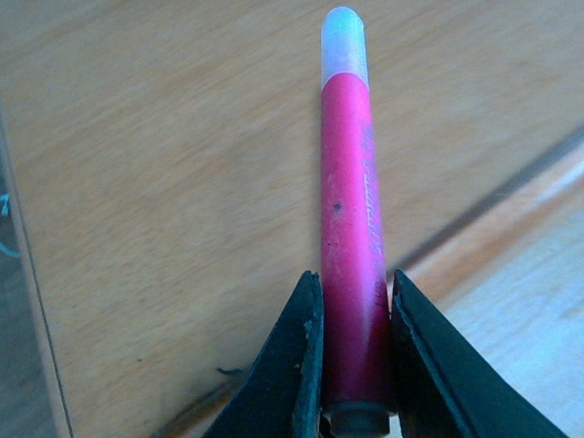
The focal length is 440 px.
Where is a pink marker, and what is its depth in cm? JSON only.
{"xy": [358, 391], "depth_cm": 8.1}
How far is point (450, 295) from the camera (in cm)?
14.7
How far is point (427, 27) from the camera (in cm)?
21.7
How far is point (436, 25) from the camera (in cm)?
21.6
